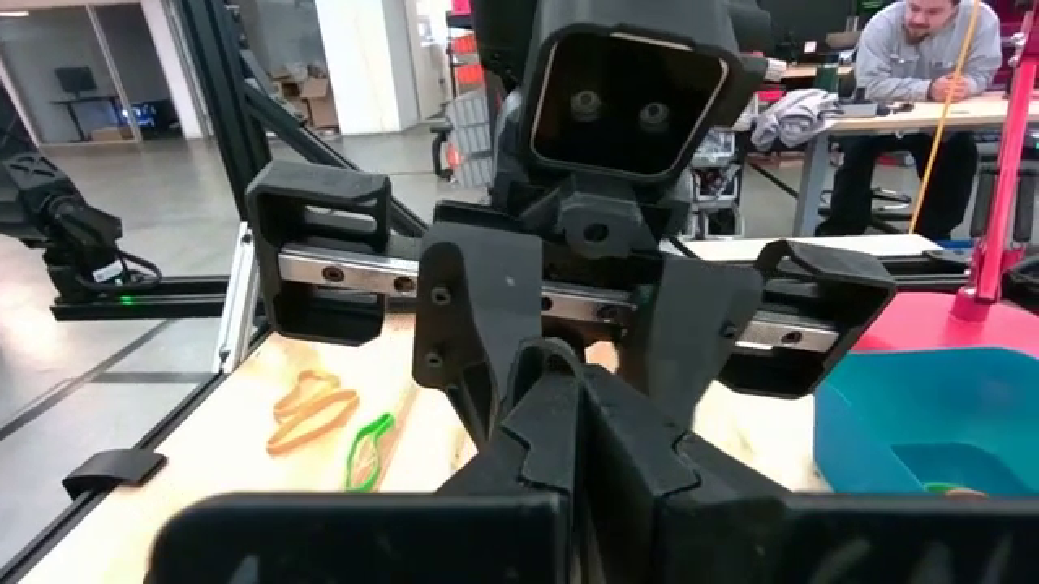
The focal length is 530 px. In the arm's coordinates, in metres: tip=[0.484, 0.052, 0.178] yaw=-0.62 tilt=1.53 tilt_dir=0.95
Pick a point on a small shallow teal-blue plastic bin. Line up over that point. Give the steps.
Small shallow teal-blue plastic bin: at (929, 412)
Going straight down, the gripper lands: below the picture
Error right in the picture ≈ 0.237 m
Error up in the picture ≈ 0.185 m
Picture right, in the arm's axes = (cos(yaw), sin(yaw)) = (cos(-0.62), sin(-0.62)) = (0.814, -0.581)
Picture up, in the arm's axes = (-sin(yaw), cos(yaw)) = (0.581, 0.814)
Move = error right × picture right + error up × picture up = 0.237 × (0.814, -0.581) + 0.185 × (0.581, 0.814) = (0.300, 0.013) m
Goal = tip + move = (0.484, 0.052) + (0.300, 0.013) = (0.784, 0.065) m
Length of the move = √(0.300² + 0.013²) = 0.300 m
Lined up already (within 0.02 m)? 0.300 ≥ 0.02, so no
